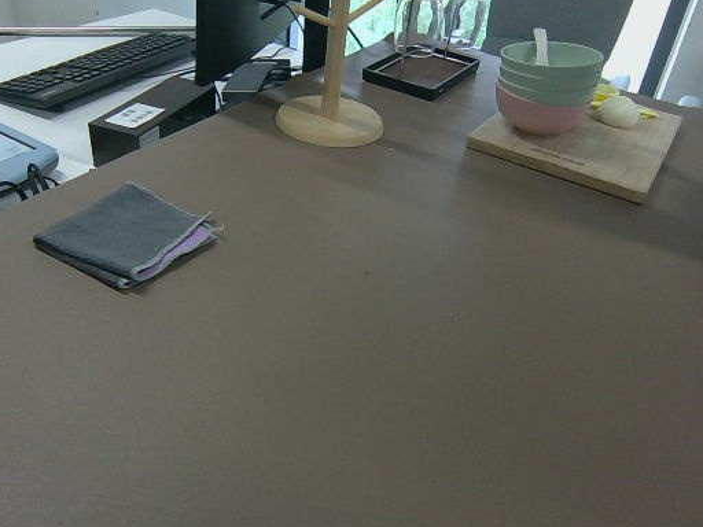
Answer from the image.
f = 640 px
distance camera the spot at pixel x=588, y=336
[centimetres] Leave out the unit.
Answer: 57.0
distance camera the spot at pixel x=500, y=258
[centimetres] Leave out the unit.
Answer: 65.8
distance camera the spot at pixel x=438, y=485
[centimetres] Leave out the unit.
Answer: 42.8
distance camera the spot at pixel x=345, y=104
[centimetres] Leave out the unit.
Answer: 91.5
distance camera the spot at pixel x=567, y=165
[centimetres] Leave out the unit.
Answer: 82.0
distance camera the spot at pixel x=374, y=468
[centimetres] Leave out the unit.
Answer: 43.2
